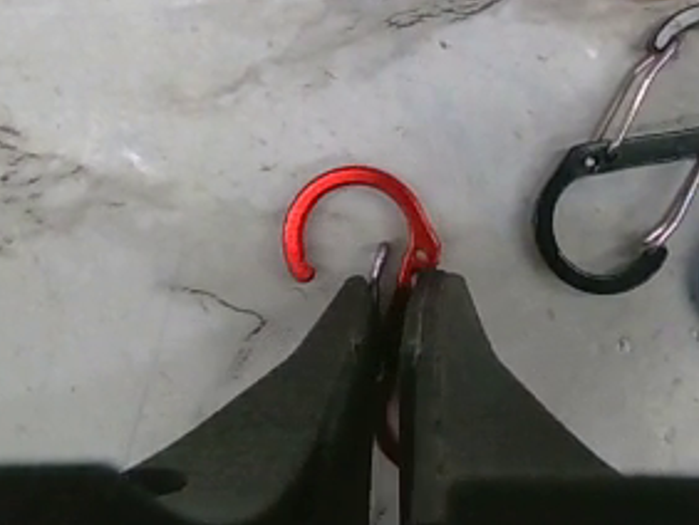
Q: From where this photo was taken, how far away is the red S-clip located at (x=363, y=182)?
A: 15.2 cm
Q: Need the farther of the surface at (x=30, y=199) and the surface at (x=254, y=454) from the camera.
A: the surface at (x=30, y=199)
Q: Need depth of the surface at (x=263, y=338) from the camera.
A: 15.6 cm
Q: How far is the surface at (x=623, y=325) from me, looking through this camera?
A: 15.5 cm
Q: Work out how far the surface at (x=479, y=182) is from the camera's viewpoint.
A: 15.3 cm
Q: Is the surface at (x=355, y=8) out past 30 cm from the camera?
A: nope
